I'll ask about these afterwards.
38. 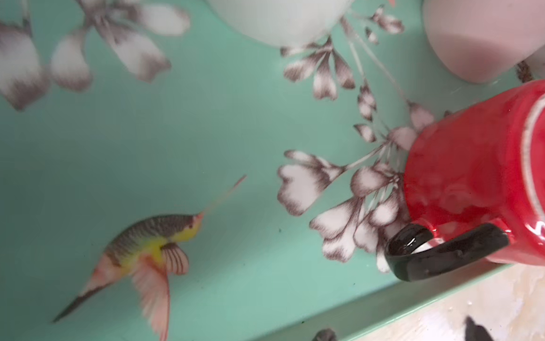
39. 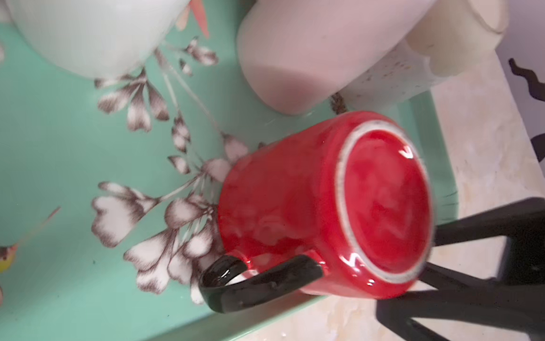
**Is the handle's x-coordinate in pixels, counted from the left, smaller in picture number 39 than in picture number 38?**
yes

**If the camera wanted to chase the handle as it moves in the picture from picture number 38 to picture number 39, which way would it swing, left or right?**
left

